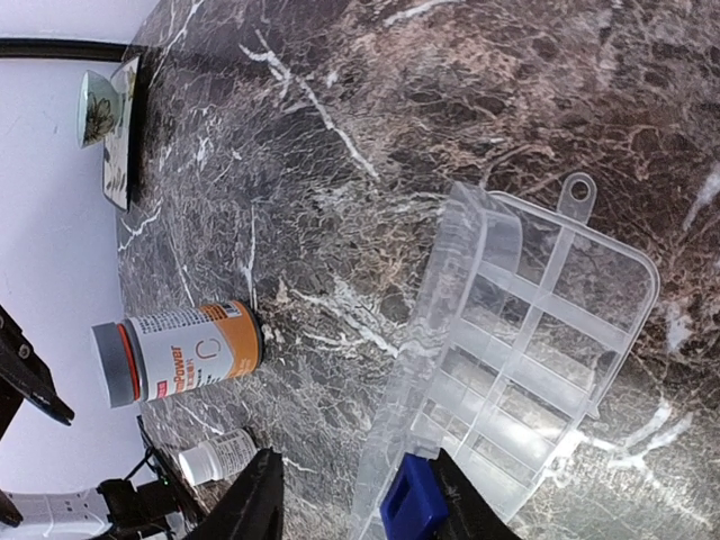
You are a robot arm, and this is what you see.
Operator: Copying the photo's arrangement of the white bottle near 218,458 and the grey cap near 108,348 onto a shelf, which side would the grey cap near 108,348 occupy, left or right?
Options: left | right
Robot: left
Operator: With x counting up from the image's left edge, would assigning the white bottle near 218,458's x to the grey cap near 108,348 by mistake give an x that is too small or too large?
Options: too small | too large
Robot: too large
